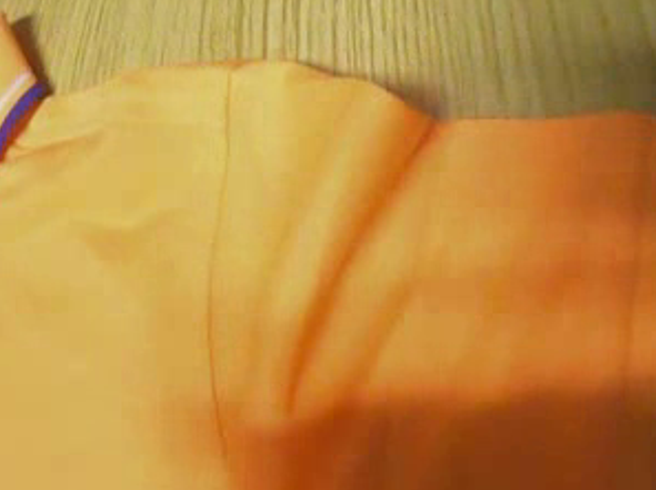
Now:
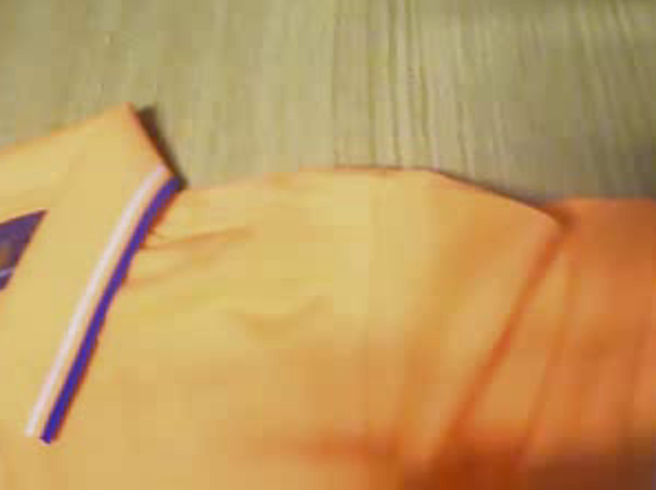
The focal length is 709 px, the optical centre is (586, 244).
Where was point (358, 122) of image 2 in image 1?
[231, 17]
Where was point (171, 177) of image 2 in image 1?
[35, 85]
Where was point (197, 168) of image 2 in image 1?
[65, 76]
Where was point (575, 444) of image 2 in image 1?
[441, 382]
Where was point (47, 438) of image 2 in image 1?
out of view
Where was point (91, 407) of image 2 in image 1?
out of view
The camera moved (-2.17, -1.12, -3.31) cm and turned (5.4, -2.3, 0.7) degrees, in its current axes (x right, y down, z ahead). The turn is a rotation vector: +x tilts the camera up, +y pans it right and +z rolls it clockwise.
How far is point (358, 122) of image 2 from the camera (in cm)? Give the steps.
Same point in image 1: (231, 17)
Lens distortion: too large to triangulate
Depth by eye ≈ 21.7 cm
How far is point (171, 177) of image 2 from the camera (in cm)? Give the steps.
Same point in image 1: (35, 85)
Lens distortion: too large to triangulate
Depth by eye ≈ 20.6 cm
